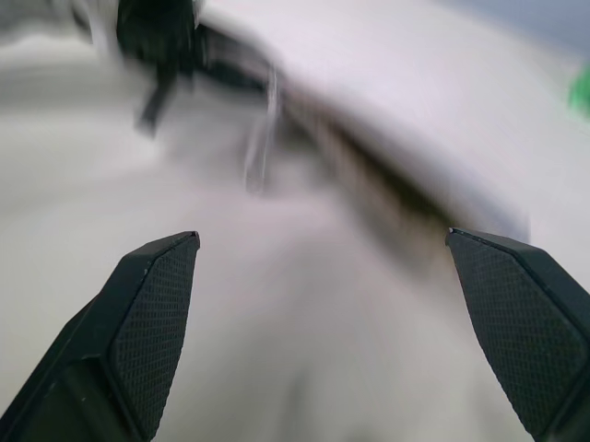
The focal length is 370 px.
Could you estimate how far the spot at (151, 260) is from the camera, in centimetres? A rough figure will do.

7 centimetres

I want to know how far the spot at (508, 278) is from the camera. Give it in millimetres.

75 millimetres

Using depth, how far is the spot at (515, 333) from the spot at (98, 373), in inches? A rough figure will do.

3 inches

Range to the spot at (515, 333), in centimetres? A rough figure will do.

7 centimetres

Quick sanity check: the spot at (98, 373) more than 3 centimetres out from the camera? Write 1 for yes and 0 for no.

1

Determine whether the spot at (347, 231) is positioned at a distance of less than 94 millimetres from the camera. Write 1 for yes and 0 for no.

0

